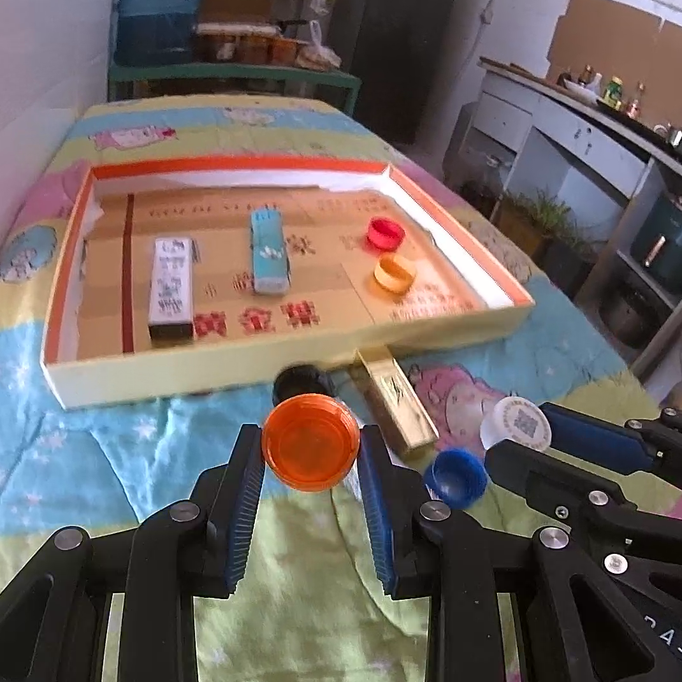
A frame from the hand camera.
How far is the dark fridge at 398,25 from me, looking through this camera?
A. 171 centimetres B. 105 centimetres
A

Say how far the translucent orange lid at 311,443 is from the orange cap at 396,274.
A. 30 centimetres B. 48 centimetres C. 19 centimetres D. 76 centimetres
C

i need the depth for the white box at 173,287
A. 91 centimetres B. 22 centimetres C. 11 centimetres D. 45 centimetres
B

